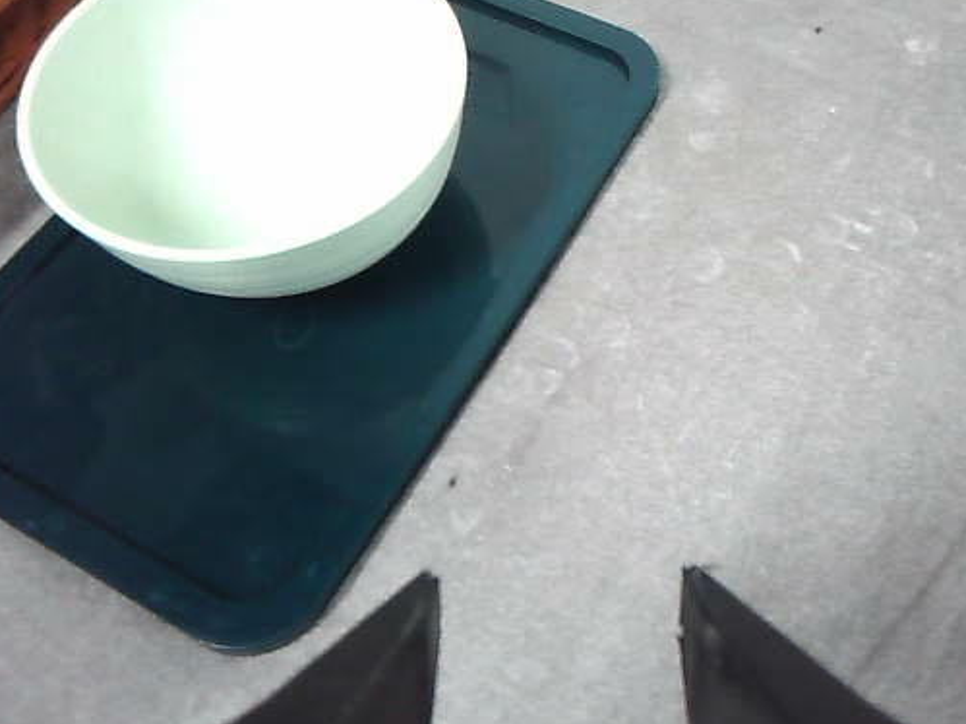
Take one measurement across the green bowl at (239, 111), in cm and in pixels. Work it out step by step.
Real size: about 12.9 cm
Edge pixels: (26, 79), (457, 140)
Apparent size = sqrt((457 - 26)^2 + (140 - 79)^2) = 435 px
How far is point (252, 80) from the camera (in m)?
0.31
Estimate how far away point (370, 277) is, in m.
0.30
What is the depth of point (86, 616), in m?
0.25
